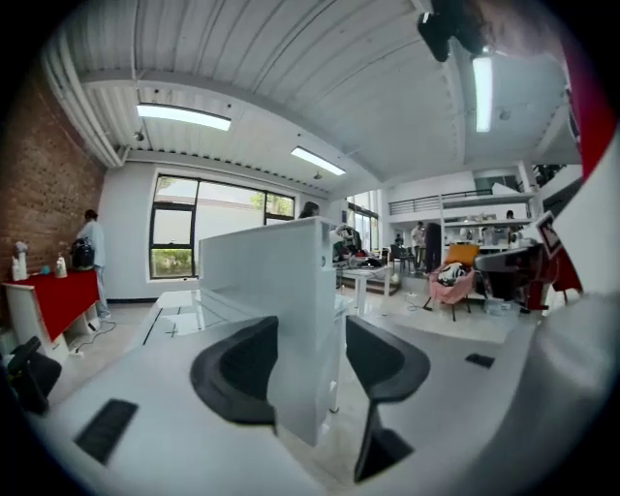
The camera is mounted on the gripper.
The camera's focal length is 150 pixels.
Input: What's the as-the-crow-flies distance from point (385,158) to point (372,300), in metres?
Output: approx. 2.963 m
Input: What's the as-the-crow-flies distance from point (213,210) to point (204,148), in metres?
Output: approx. 1.316 m
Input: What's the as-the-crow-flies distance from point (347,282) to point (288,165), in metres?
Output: approx. 3.220 m
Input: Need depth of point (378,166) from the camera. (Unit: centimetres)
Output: approx. 296.4 cm
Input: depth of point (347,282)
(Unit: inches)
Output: approx. 144.5 in
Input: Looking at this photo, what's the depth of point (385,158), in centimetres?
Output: approx. 264.5 cm
